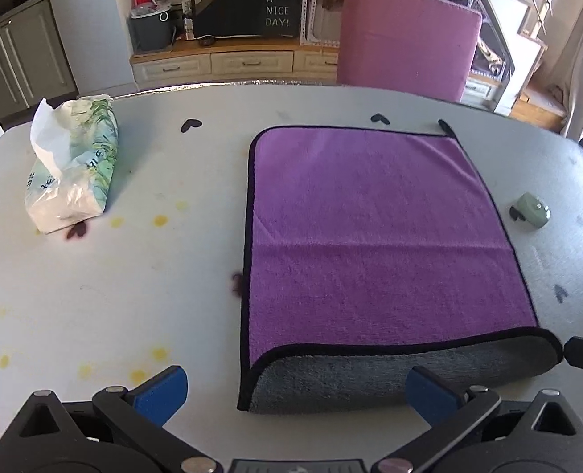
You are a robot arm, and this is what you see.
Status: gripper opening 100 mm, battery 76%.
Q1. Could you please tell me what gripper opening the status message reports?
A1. The reported gripper opening is 100 mm.

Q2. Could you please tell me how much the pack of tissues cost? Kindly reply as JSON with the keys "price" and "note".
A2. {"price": null, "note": "The price can't be told from the photo."}

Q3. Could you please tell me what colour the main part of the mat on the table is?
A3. The main part of the mat is purple.

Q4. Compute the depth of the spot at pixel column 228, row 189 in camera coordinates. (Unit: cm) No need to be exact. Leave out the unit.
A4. 34

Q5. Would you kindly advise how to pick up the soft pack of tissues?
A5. Grip its sides gently, without squashing.

